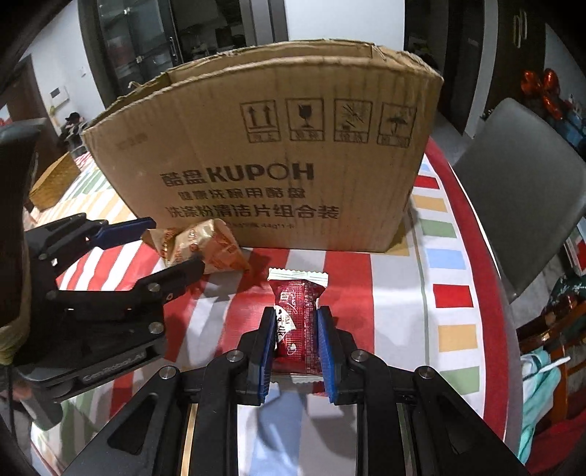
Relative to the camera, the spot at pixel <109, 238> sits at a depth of 12.3cm.
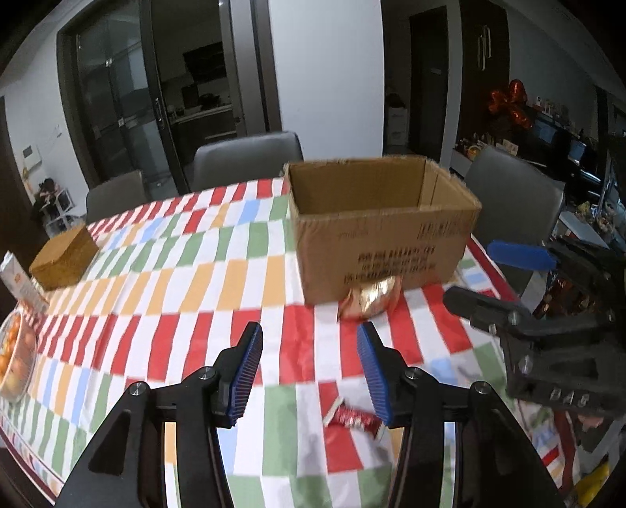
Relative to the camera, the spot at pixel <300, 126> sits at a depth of 124.6cm.
